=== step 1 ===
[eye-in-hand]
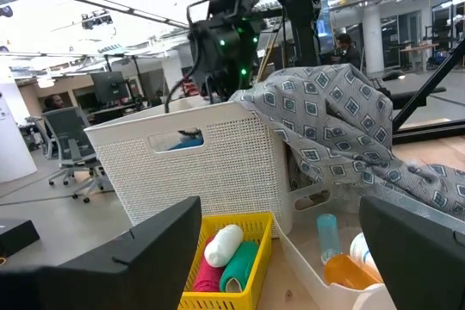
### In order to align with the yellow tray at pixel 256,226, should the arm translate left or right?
Left

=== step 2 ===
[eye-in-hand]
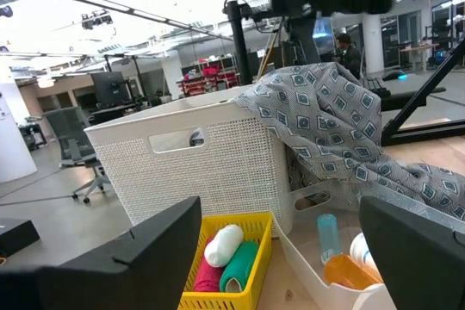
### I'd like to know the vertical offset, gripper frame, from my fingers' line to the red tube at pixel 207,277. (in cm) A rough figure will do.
Down 18 centimeters

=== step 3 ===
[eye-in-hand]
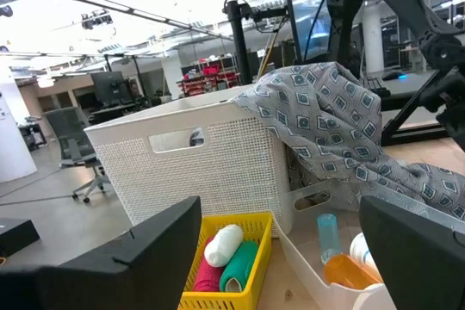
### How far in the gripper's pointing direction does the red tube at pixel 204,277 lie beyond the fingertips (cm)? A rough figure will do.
16 centimeters

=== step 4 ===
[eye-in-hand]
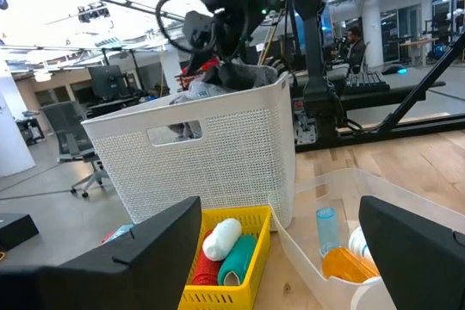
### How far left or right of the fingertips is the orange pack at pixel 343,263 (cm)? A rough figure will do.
Right 8 centimeters

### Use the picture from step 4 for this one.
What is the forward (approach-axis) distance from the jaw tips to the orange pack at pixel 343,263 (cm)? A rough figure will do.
13 centimeters

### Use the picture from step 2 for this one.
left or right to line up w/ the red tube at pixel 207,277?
Left

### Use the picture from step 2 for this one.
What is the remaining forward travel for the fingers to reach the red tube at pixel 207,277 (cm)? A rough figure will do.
16 centimeters

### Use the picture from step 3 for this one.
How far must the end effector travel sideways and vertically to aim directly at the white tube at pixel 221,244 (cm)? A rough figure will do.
Left 5 centimeters and down 16 centimeters

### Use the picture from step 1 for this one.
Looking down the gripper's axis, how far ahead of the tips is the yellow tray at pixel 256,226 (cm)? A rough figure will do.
25 centimeters

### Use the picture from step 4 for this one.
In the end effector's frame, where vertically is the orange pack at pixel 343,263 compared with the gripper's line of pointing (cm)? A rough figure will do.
Down 14 centimeters

